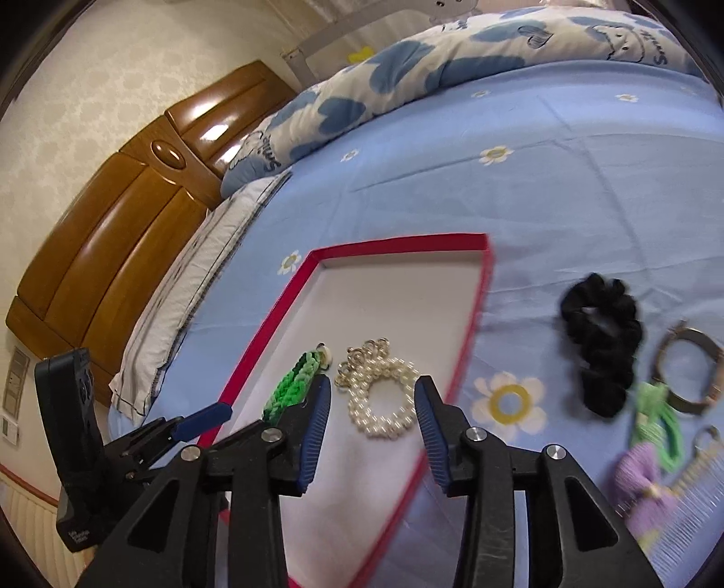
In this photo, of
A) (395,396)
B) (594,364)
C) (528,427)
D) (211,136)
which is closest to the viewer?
(594,364)

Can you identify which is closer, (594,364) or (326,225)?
(594,364)

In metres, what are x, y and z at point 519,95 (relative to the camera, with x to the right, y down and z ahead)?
(0.286, -0.408, 0.348)

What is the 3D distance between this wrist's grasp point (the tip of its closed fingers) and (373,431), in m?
0.06

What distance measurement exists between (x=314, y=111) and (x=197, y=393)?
0.77 m

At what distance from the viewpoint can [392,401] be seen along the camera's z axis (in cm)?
18.3

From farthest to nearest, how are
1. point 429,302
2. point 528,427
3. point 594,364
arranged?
point 429,302 > point 528,427 > point 594,364

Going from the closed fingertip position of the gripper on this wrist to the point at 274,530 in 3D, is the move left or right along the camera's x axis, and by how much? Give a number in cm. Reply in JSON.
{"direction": "left", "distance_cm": 2.2}

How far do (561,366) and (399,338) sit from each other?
12.1cm

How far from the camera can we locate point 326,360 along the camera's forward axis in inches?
9.30

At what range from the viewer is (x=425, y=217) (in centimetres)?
28.5

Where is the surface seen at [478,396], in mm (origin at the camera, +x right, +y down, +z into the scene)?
(68, 52, 156)

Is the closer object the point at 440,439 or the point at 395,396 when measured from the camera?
the point at 440,439

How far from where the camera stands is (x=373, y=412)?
0.19m

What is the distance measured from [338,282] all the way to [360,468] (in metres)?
0.19

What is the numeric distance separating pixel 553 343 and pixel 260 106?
1.56 metres

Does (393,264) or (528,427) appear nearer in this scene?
(528,427)

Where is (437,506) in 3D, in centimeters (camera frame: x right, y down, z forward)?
(4.0, 11.1, 12.7)

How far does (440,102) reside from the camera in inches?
19.41

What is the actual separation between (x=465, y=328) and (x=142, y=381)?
0.59 meters

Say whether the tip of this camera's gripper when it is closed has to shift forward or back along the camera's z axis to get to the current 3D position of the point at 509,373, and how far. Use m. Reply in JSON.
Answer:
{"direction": "forward", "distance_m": 0.024}

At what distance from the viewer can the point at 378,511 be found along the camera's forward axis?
0.457 ft

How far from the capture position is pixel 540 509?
52 mm

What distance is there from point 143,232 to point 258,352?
0.85 m

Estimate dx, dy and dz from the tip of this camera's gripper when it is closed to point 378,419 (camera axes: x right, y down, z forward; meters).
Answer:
(0.005, 0.035, 0.045)

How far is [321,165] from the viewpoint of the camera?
60.4cm

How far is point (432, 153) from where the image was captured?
362 mm
